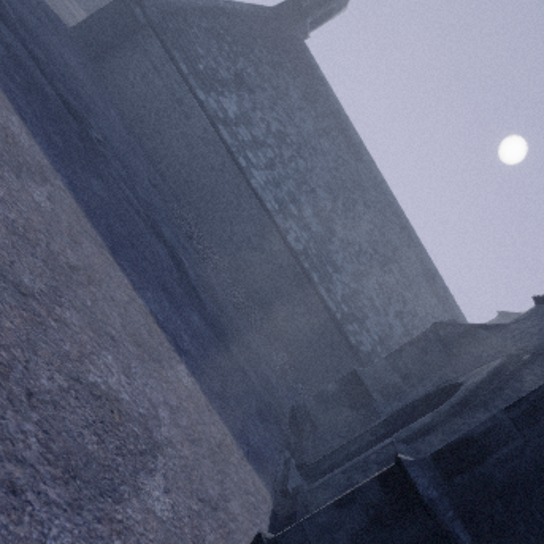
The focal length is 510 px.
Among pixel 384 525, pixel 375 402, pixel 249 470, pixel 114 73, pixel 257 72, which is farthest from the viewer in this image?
pixel 257 72

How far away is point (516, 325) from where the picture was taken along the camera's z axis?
40.0 feet

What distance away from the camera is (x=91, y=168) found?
11.6 metres

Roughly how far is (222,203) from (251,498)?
618 inches

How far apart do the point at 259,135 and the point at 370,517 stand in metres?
19.6

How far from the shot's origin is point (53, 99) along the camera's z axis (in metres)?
12.4

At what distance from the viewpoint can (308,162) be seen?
2448 cm

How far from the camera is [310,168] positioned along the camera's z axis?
24344 mm

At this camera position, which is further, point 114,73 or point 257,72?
point 257,72

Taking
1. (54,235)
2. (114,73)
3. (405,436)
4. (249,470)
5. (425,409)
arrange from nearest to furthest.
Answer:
(54,235) → (249,470) → (405,436) → (425,409) → (114,73)

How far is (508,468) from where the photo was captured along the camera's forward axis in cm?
598

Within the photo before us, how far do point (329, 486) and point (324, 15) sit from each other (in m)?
26.6

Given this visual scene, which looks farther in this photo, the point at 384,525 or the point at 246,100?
the point at 246,100

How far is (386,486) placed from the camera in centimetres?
584

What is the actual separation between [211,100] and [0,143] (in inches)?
615

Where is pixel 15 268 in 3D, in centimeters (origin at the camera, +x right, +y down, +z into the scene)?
(-264, 2, 576)

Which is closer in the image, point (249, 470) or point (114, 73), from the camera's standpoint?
point (249, 470)

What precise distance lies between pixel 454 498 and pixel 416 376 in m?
7.08

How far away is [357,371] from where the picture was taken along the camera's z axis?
44.9 ft

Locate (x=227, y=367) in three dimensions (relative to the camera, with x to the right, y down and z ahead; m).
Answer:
(-0.98, 2.22, 11.62)

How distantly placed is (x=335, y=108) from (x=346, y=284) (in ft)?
34.4

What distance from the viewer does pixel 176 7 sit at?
2366 cm

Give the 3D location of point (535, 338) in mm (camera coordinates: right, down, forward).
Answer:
(5793, 1446, 10455)
